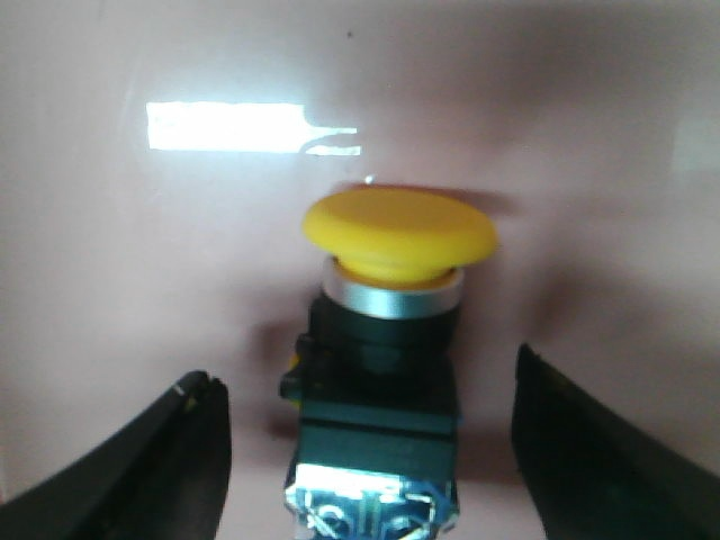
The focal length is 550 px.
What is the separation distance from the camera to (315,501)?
0.113 meters

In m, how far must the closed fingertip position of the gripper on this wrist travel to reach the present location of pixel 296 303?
0.036

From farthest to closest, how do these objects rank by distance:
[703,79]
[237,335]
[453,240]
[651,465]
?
1. [237,335]
2. [703,79]
3. [453,240]
4. [651,465]

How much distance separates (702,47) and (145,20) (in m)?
0.121

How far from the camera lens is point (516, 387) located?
4.43 inches

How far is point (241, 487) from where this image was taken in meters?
0.154

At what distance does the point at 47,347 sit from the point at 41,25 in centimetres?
7.9

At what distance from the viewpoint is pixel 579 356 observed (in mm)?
137

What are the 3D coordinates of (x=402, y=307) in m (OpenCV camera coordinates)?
(0.008, 0.009, 0.101)

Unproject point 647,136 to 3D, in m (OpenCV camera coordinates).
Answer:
(0.065, -0.027, 0.124)

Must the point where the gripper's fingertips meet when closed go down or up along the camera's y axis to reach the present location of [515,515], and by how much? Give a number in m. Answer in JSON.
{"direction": "down", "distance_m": 0.038}

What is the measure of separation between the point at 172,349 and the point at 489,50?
106 mm

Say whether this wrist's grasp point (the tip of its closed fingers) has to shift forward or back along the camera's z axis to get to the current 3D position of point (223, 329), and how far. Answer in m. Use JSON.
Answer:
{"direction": "forward", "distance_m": 0.026}

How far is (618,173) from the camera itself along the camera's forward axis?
12.6cm

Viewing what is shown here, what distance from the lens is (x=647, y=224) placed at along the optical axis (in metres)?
0.129

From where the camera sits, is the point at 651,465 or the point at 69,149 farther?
the point at 69,149

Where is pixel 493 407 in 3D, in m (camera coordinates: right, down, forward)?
(0.035, 0.039, 0.143)

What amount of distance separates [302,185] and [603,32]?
74 millimetres

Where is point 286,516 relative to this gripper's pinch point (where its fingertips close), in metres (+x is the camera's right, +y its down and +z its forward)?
(-0.023, 0.040, 0.039)

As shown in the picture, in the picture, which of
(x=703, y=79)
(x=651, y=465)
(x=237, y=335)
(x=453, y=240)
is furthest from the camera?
(x=237, y=335)

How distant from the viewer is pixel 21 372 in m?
0.149

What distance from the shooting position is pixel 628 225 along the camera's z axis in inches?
5.08

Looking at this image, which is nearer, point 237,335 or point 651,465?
point 651,465

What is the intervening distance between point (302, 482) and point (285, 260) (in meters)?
0.051

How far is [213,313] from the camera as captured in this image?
5.57 inches

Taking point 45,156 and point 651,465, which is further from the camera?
point 45,156

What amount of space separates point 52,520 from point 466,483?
10.9 cm
